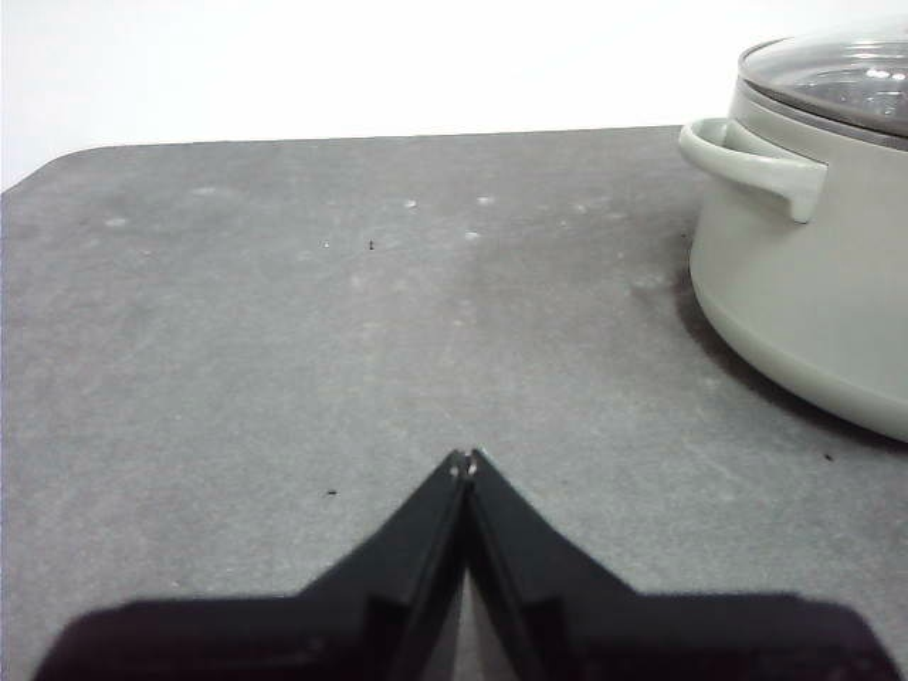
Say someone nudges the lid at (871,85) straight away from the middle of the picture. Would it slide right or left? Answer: right
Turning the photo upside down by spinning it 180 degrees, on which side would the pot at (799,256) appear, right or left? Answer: left
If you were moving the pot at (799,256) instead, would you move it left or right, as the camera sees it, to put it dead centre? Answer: left
